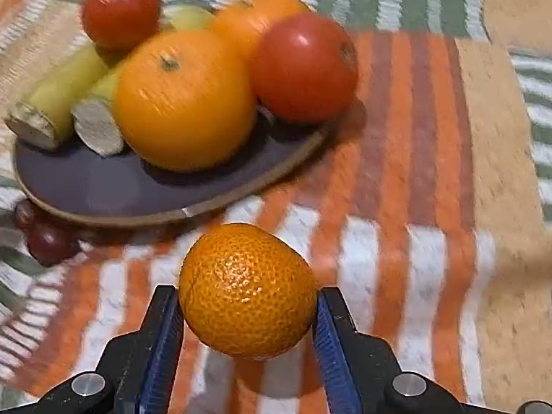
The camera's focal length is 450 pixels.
If an ultrasonic sensor beside the lens pinged both, which echo would return first: the big orange seen at 246,289 or the tomato seen at 121,5? Return JSON.
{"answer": "the big orange"}
The tomato seen at 121,5 lands on which side, left or right, if the image is flipped top-to-bottom? Return JSON.
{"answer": "left"}
Counting items across the picture from one side, which side, right or left, should you count from for the big orange seen at 246,289 to be counted before the tomato seen at 121,5? Return JSON.
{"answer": "right"}
